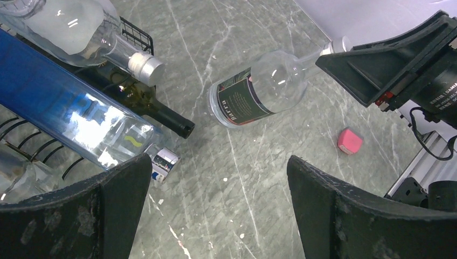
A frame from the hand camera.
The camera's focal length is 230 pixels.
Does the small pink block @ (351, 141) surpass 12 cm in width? no
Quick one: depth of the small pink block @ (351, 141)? The depth of the small pink block @ (351, 141) is 49.2 cm.
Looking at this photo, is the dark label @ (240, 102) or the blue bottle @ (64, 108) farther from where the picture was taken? Looking at the dark label @ (240, 102) and the blue bottle @ (64, 108), the one further back is the dark label.
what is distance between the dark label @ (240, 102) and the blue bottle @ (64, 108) Between the dark label @ (240, 102) and the blue bottle @ (64, 108), the distance is 21.1 cm.
